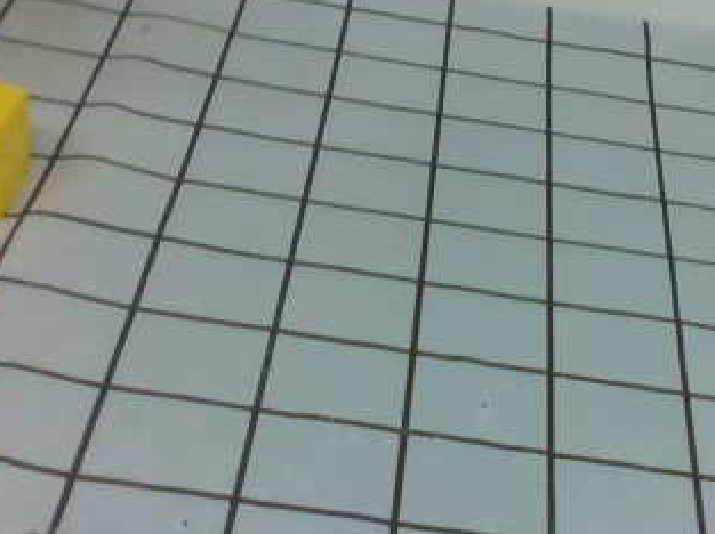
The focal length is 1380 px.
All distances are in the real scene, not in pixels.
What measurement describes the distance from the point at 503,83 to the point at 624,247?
0.432 feet

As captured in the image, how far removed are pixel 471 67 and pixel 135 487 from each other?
1.054 ft

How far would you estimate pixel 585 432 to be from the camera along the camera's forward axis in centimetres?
48.3

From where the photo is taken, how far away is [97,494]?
1.421 feet

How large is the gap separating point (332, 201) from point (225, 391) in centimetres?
12.7

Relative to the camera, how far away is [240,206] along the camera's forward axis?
56.7 centimetres

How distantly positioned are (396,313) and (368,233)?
0.166 feet

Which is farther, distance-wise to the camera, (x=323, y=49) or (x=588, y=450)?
(x=323, y=49)

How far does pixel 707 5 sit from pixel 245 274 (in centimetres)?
35.4

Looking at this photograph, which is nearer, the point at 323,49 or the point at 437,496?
the point at 437,496

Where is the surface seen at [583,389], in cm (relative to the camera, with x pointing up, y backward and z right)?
(-4.5, -50.1, 8.3)

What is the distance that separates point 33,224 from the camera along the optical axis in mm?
540

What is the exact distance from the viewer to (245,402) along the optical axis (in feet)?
1.557

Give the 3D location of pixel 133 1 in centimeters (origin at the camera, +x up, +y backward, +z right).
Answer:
(12.7, -68.6, -10.7)

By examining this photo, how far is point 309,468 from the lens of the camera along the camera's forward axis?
1.483ft

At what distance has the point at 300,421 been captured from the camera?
1.544 ft

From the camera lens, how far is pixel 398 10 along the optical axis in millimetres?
718

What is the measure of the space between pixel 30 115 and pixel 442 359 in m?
0.215

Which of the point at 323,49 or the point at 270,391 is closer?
the point at 270,391

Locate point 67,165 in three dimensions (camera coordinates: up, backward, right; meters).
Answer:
(0.040, -0.573, -0.116)

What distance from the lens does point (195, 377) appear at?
48.2 centimetres

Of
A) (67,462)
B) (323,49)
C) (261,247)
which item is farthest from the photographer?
(323,49)

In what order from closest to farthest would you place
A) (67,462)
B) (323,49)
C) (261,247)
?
(67,462) < (261,247) < (323,49)
